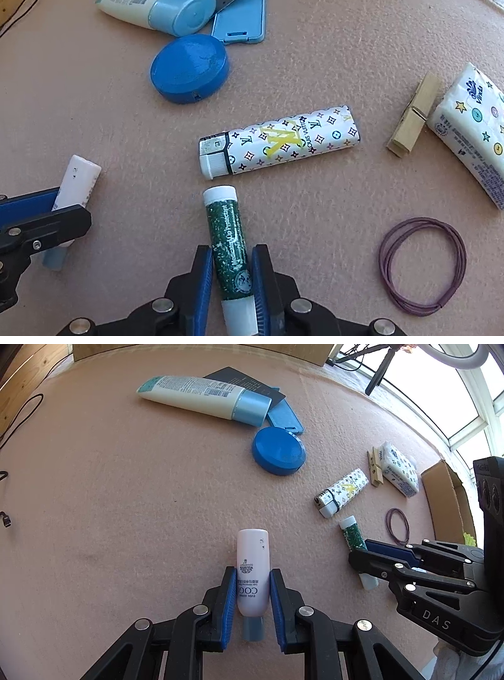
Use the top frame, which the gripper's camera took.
1. how wide the patterned lighter at [279, 146] is? In m, please.
~0.022 metres
2. What's the range from the camera to the patterned lighter at [279, 146]? In m, please.
~0.127 metres
3. Estimate the camera's range to the green lip-balm stick at [230, 244]. In m, please.
~0.114 metres
